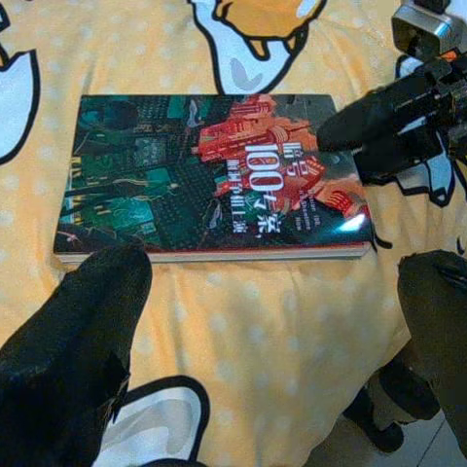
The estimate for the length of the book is 20.2 cm.
